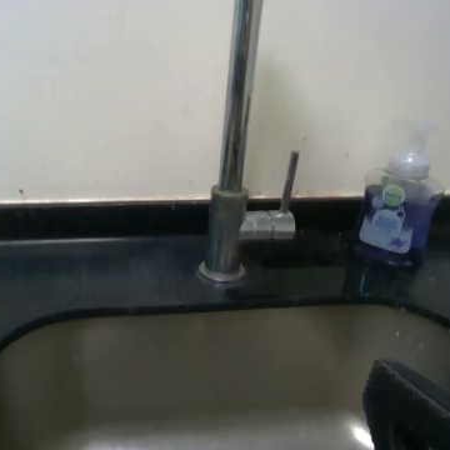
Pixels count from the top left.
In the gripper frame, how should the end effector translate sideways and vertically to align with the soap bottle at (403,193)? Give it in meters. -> right 0.254 m, down 0.105 m
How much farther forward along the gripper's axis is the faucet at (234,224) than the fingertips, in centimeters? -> 28.9 cm
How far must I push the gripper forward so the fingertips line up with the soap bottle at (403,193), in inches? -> 13.6 in
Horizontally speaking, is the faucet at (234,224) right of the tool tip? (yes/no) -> yes
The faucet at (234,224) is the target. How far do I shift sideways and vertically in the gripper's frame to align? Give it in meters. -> right 0.061 m, down 0.115 m
